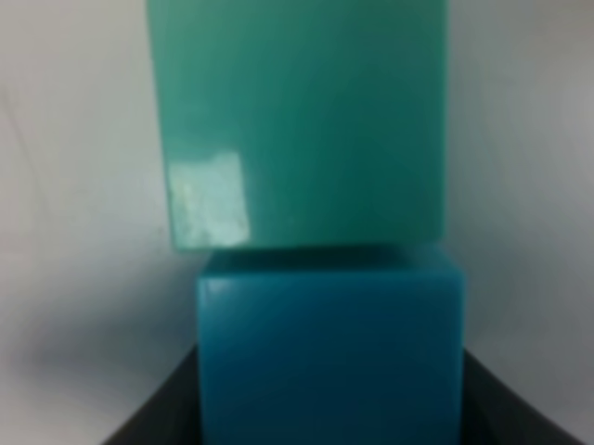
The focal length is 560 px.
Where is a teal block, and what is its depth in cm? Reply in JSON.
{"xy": [302, 107], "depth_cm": 8.5}
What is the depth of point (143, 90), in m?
0.111
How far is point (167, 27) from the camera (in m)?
0.083
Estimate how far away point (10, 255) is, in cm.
11.6
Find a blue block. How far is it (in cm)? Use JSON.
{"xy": [330, 347], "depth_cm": 9.0}
